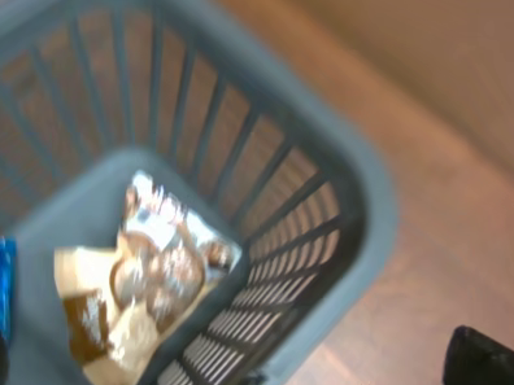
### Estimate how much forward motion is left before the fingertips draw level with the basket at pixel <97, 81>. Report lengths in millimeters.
313

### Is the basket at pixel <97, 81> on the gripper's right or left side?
left

